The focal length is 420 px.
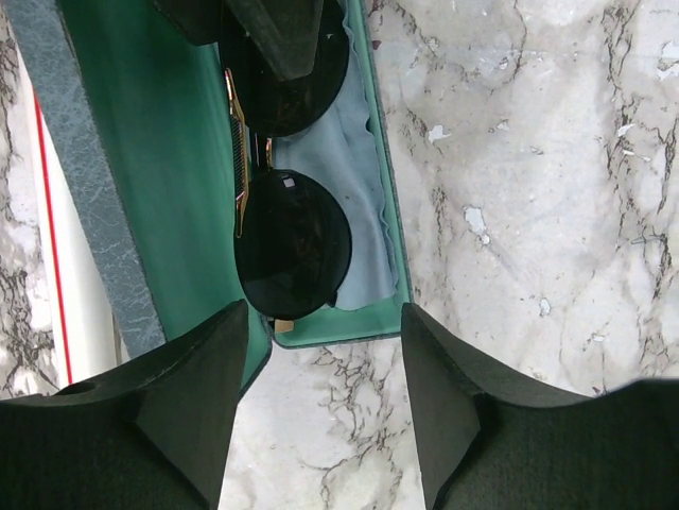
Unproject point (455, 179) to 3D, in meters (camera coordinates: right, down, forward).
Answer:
(0.049, -0.036, 0.183)

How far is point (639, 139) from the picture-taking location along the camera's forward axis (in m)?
0.172

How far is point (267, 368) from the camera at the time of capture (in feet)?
0.710

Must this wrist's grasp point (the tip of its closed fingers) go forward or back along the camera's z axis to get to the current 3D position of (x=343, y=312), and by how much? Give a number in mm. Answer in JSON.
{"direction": "forward", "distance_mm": 44}

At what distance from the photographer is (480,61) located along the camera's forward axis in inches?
6.66

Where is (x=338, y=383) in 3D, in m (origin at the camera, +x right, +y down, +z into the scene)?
(-0.002, 0.064, 0.215)

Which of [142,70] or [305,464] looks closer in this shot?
[142,70]

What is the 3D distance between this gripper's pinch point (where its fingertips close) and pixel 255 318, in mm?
52

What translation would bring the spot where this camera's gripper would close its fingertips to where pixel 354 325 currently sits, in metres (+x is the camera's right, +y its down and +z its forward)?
(0.012, 0.011, 0.043)

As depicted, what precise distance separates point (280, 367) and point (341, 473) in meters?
0.072

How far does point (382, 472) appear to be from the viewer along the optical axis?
0.228 metres

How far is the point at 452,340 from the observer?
107 mm

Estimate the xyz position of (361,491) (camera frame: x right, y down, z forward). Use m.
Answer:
(0.010, 0.130, 0.233)

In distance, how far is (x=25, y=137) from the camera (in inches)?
7.65

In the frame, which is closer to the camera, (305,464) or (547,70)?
(547,70)

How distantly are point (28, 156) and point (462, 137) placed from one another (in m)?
0.203

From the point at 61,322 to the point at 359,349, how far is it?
139mm

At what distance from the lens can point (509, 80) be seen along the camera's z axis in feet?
0.558

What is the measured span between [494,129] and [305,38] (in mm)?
97

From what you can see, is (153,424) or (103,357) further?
(103,357)

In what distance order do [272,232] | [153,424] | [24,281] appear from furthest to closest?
1. [24,281]
2. [272,232]
3. [153,424]

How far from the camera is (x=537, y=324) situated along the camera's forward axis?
197mm

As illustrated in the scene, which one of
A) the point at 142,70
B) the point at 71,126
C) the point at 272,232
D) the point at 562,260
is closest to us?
the point at 71,126

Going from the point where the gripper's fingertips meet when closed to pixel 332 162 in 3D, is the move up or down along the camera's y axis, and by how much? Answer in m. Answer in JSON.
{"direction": "up", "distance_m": 0.060}

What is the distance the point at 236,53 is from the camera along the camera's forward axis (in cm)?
14.7

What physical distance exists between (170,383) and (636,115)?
19.7 cm

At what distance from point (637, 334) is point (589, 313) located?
0.083 feet
